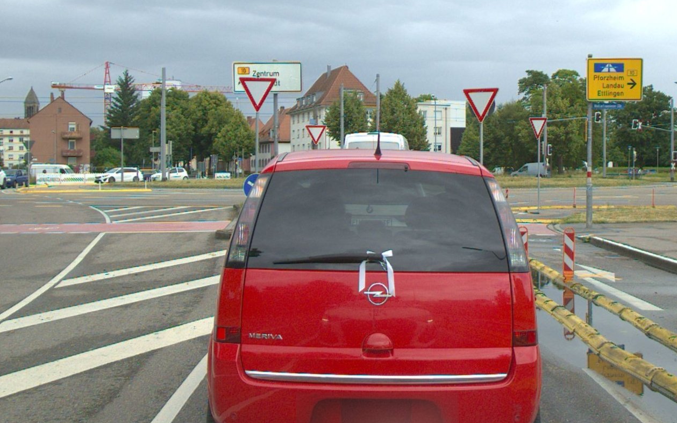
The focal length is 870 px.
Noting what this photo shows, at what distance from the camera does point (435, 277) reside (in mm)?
3893

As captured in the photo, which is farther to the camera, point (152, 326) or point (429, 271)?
point (152, 326)

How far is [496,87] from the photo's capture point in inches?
742

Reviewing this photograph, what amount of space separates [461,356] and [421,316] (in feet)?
0.85

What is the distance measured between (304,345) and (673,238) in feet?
52.2

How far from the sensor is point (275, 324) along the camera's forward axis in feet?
13.0

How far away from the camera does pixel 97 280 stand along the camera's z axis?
41.4 ft

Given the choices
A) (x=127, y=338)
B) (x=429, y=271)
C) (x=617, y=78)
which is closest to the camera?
(x=429, y=271)

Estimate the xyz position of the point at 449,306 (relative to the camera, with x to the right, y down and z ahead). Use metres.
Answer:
(0.50, 0.41, 3.90)

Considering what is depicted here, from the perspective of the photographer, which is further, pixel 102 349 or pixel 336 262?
pixel 102 349

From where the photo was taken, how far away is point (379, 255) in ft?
12.8

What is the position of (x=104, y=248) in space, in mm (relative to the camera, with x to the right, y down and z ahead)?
(-4751, 696, 17978)

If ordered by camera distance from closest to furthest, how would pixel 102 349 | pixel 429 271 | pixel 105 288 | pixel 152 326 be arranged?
pixel 429 271 < pixel 102 349 < pixel 152 326 < pixel 105 288

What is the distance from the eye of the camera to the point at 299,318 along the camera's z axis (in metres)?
3.93

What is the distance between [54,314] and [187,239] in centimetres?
980

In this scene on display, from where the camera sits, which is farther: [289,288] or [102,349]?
[102,349]

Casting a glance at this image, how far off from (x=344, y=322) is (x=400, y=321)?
0.25m

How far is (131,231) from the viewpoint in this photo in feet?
74.7

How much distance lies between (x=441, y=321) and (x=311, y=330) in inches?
23.2

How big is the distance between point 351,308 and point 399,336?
0.81ft

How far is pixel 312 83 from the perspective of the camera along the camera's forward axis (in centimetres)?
2308

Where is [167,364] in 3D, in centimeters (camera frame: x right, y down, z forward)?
(-133, 113, 690)

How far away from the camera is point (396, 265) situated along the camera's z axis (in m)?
4.05
